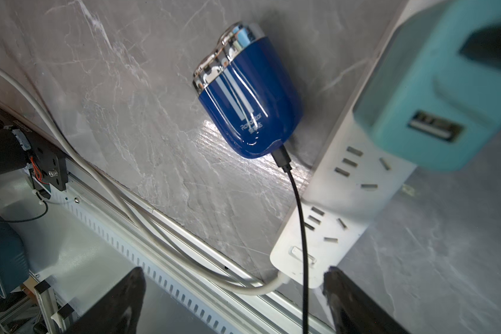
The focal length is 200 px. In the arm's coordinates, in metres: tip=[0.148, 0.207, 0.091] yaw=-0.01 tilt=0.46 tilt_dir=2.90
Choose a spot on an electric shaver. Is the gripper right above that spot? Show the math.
Electric shaver: pixel (249, 98)
Where the gripper would land: (279, 196)
Error right in the picture: about -0.015 m
Error up in the picture: about 0.073 m
Picture right, in the arm's axes = (cos(yaw), sin(yaw)) = (cos(-0.01), sin(-0.01)) = (1.000, -0.010)
Picture up, in the arm's axes = (-sin(yaw), cos(yaw)) = (0.010, 1.000)
Move = error right * picture right + error up * picture up = -0.015 * (1.000, -0.010) + 0.073 * (0.010, 1.000) = (-0.014, 0.073) m
New position = tip + move = (0.148, 0.207) + (-0.014, 0.073) = (0.134, 0.280) m
Length of the move = sqrt((-0.014)^2 + 0.073^2) = 0.074 m
Lined up (within 0.02 m)? 0.074 >= 0.02, so no
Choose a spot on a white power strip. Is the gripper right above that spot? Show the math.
White power strip: pixel (335, 206)
Where the gripper would land: (279, 196)
Error right in the picture: about 0.040 m
Error up in the picture: about 0.016 m (measured in the arm's xy plane; from this camera angle, the point appears below the landing spot)
Picture right, in the arm's axes = (cos(yaw), sin(yaw)) = (cos(-0.01), sin(-0.01)) = (1.000, -0.010)
Picture up, in the arm's axes = (-sin(yaw), cos(yaw)) = (0.010, 1.000)
Move = error right * picture right + error up * picture up = 0.040 * (1.000, -0.010) + 0.016 * (0.010, 1.000) = (0.040, 0.016) m
New position = tip + move = (0.148, 0.207) + (0.040, 0.016) = (0.188, 0.223) m
Length of the move = sqrt(0.040^2 + 0.016^2) = 0.043 m
Lined up (within 0.02 m)? 0.043 >= 0.02, so no
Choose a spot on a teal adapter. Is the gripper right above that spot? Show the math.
Teal adapter: pixel (418, 83)
Where the gripper would land: (279, 196)
Error right in the picture: about 0.049 m
Error up in the picture: about 0.080 m
Picture right, in the arm's axes = (cos(yaw), sin(yaw)) = (cos(-0.01), sin(-0.01)) = (1.000, -0.010)
Picture up, in the arm's axes = (-sin(yaw), cos(yaw)) = (0.010, 1.000)
Move = error right * picture right + error up * picture up = 0.049 * (1.000, -0.010) + 0.080 * (0.010, 1.000) = (0.050, 0.080) m
New position = tip + move = (0.148, 0.207) + (0.050, 0.080) = (0.198, 0.287) m
Length of the move = sqrt(0.050^2 + 0.080^2) = 0.094 m
Lined up (within 0.02 m)? 0.094 >= 0.02, so no
